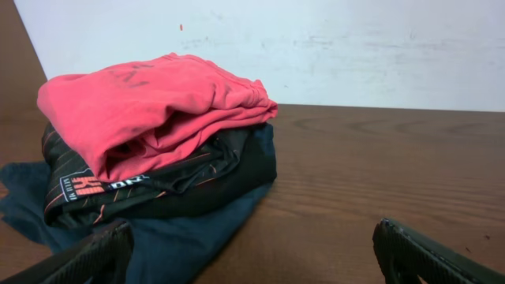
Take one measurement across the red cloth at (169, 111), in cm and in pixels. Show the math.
Actual span ≈ 21.5 cm
Opposite edges: (60, 134), (266, 92)
Apparent span = √((266 - 60)² + (134 - 92)²) = 210 px
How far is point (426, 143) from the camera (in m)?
0.467
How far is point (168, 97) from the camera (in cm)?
23.8
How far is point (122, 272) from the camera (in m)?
0.088
